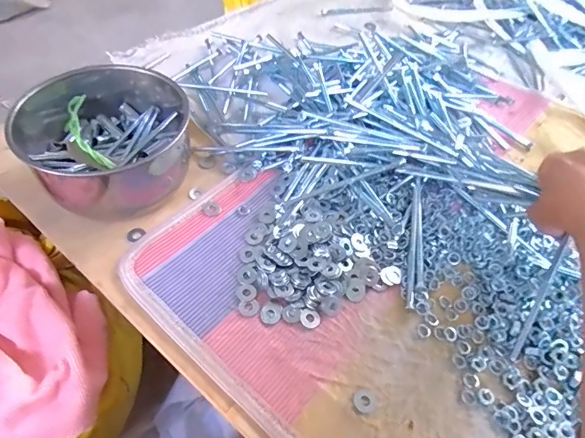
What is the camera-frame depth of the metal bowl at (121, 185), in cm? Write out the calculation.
Edges: (5, 141), (188, 141)
Physical size parallel to the image plane ≈ 20.0 cm
Apparent size = 188 − 5 = 183 px
Focal length ≈ 410 px
Distance = focal length × physical size / apparent size = 410 × 20.0 / 183 = 44.8 cm
